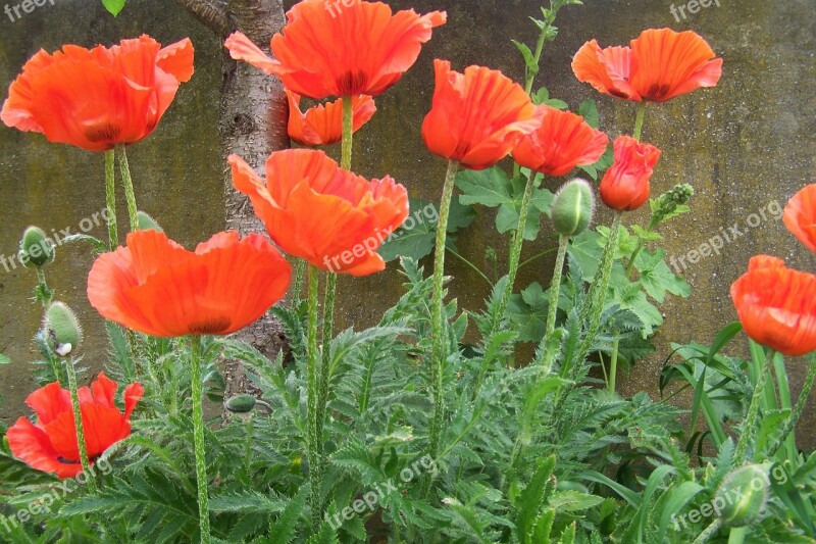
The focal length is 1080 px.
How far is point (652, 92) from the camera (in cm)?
82.1
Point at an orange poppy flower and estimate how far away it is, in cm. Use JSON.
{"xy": [188, 283], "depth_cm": 55.7}
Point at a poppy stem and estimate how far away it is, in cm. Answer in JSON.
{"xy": [439, 313], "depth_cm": 65.2}
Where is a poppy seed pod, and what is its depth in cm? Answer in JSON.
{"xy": [743, 495], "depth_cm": 60.2}
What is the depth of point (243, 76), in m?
1.006
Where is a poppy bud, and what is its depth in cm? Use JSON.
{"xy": [628, 175], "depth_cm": 77.9}
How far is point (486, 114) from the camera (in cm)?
63.3
